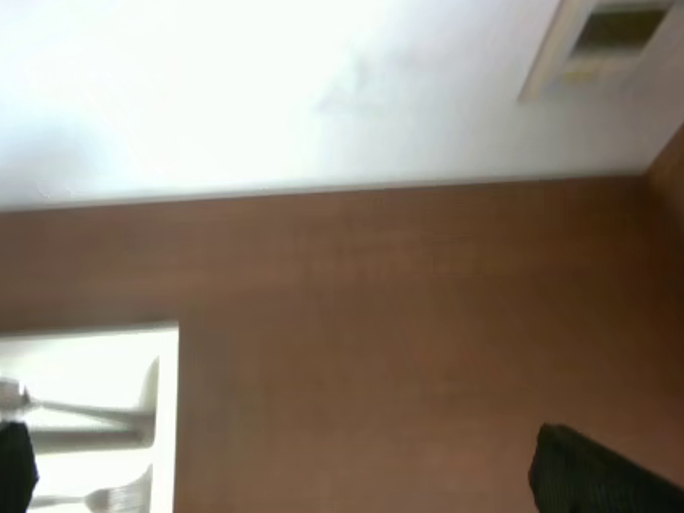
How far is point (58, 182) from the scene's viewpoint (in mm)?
611

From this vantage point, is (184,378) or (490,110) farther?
(490,110)

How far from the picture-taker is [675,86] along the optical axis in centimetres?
64.9

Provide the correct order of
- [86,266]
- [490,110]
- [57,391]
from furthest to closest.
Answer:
1. [490,110]
2. [86,266]
3. [57,391]

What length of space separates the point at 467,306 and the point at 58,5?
0.512m

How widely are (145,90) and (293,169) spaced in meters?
0.206

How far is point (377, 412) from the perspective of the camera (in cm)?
52.3

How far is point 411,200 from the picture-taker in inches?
27.42

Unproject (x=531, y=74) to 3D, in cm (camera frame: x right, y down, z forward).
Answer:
(20.5, -19.9, 59.9)

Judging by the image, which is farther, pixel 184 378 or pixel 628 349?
pixel 628 349

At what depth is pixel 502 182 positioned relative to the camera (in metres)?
0.729

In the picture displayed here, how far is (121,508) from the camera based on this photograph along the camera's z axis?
44.2 centimetres

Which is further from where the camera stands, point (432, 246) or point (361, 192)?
point (361, 192)

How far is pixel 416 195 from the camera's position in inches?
27.61

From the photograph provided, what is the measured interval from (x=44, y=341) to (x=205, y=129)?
285 millimetres

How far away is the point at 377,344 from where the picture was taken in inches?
22.32

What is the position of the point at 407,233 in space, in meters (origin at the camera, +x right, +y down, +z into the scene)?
(0.079, -0.028, 0.662)

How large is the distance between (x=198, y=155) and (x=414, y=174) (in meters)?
0.280

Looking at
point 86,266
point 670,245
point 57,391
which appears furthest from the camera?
point 670,245

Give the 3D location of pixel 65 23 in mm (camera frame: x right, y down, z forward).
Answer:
(-255, -216, 452)

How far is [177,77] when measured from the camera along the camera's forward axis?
0.521 m

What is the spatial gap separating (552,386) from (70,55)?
587 millimetres

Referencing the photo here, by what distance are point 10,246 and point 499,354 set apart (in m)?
0.581
